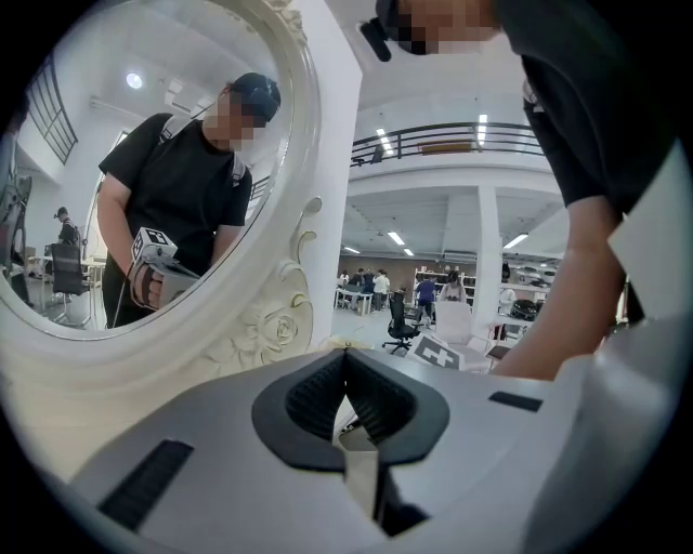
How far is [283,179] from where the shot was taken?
0.216 meters

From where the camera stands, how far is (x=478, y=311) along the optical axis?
1550mm

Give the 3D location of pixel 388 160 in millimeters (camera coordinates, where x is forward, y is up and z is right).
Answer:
(2262, 1829, 675)

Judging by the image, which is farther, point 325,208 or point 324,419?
point 325,208

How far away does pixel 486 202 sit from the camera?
1.555 m

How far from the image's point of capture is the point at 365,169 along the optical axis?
8.093 feet

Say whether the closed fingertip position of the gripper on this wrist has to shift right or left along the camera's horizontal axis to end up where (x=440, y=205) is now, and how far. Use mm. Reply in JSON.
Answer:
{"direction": "right", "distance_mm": 1681}

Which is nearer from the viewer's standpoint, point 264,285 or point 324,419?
point 324,419

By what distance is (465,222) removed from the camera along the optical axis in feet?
9.357

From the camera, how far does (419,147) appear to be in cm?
226.9

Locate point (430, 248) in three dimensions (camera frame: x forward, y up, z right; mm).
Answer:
(4781, 829, 2661)

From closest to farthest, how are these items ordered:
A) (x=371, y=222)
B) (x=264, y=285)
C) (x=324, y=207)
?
(x=264, y=285) < (x=324, y=207) < (x=371, y=222)

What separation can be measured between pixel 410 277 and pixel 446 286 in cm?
216.1

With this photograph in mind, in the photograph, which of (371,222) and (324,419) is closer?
(324,419)

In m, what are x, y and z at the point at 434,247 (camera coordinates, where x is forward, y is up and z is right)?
(4.702, 0.856, 2.772)

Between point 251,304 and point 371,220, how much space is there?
4.079 metres

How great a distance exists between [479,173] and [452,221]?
4.888 ft

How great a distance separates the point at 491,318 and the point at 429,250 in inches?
147.67

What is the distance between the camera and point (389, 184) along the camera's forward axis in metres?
2.301

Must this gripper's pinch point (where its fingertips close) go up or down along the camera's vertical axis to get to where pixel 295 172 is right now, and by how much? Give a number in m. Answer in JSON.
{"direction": "up", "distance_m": 0.213}

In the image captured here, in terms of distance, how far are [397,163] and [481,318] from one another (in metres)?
2.421

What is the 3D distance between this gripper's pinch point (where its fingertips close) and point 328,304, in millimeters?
317

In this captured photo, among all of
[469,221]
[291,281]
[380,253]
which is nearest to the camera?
[291,281]

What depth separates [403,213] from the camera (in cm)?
334.8

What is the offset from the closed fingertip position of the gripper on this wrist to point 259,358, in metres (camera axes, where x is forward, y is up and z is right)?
(0.089, -0.065, -0.130)

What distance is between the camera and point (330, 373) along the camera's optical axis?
8.7cm

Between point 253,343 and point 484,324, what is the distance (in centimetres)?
220.2
